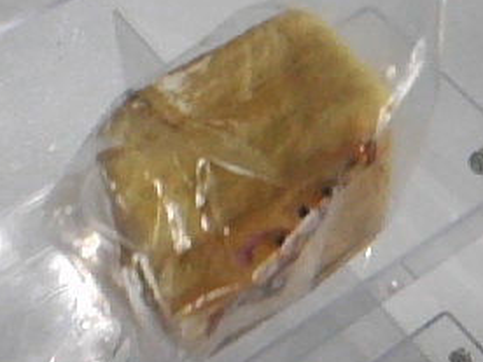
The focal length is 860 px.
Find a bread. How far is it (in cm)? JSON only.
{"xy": [245, 168], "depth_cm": 20.2}
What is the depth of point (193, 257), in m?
0.20
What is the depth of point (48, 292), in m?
0.38
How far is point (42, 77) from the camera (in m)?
0.44
